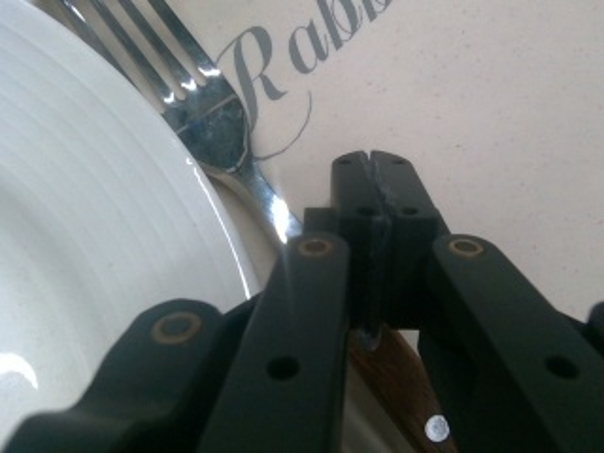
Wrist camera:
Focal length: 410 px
Along the viewing direction, how far away is the white plate at (61,234), in millimetres? Roughly is fine.
Answer:
About 84 mm
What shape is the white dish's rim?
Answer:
Round
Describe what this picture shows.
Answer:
A black gripper is positioned over a metal fork with a brown handle, which lies beside a white dish on a pale surface with grey lettering.
